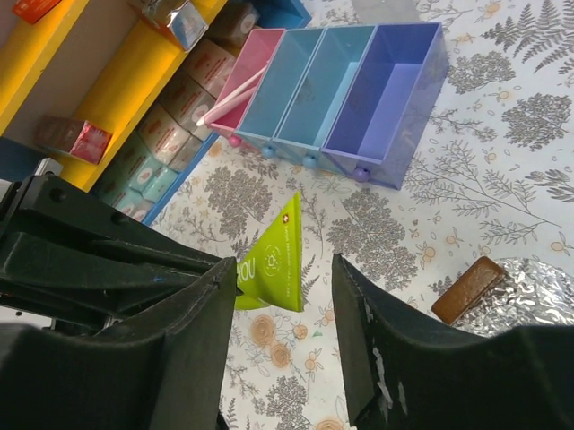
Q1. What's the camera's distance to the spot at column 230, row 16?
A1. 59 centimeters

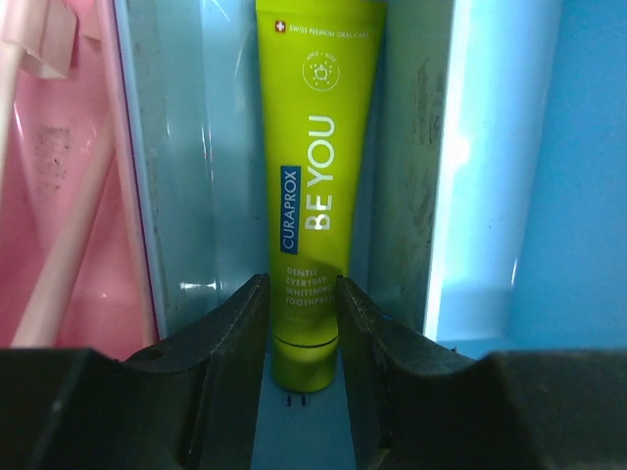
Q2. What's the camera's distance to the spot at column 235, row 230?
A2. 16 centimeters

